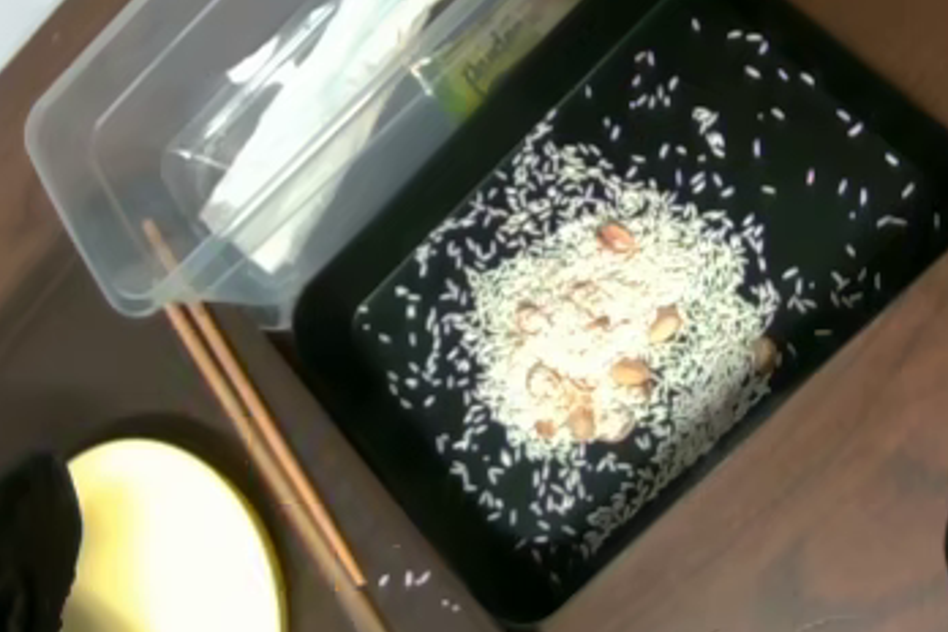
Operator: Someone directly behind the camera, looking where it looks, wants to face the yellow plate @ (172, 617). Should they turn left or right?
Robot: Left
Operator: In photo terms, if a rope tied to the yellow plate @ (172, 617) is pulled leftwards, does the yellow plate @ (172, 617) move away from the centre or toward the centre?
Robot: Away from the centre
